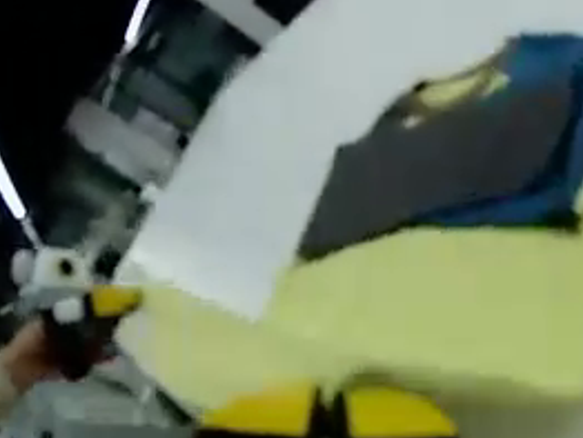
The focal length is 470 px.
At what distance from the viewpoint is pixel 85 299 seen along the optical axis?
0.395 metres

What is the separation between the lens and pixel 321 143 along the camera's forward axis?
25.88 inches

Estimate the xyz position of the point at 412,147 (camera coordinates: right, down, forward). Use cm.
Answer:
(10.6, -6.1, 39.7)

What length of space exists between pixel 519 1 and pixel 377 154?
222mm

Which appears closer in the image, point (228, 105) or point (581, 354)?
point (581, 354)

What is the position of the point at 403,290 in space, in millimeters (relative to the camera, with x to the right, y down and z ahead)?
(77, 50, 315)

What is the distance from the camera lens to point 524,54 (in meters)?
0.335

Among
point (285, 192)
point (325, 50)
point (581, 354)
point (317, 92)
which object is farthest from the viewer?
point (325, 50)

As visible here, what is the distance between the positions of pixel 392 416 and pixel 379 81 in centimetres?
55.9

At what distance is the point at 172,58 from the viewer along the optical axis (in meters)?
5.069

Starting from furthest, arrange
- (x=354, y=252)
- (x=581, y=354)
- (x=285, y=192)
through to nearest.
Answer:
(x=285, y=192) → (x=354, y=252) → (x=581, y=354)

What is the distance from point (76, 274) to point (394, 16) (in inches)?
23.52

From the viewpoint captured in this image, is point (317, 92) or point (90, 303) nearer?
point (90, 303)

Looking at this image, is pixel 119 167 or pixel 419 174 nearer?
pixel 419 174

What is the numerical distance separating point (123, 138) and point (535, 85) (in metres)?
5.796

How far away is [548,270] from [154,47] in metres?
5.482

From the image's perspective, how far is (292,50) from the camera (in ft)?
4.013

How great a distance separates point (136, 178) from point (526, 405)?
577.3cm

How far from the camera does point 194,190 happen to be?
1.275 meters

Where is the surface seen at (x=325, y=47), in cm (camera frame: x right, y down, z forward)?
(7.1, -35.9, 93.3)

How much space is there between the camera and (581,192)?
228 millimetres

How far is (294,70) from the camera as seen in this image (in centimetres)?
106.9

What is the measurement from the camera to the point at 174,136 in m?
5.728
